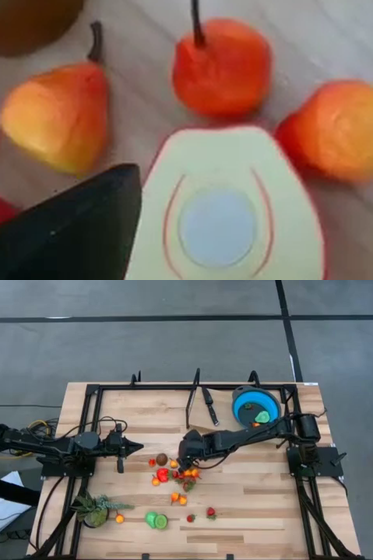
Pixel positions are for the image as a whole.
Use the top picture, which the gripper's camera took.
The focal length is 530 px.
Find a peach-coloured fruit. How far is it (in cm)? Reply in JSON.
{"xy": [343, 129], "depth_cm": 13.9}
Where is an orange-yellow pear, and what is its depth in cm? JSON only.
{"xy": [57, 119], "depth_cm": 15.1}
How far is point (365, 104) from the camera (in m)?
0.14
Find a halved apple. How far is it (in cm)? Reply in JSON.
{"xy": [220, 231], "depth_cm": 13.9}
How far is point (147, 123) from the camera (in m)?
0.17
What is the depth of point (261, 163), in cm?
14.3
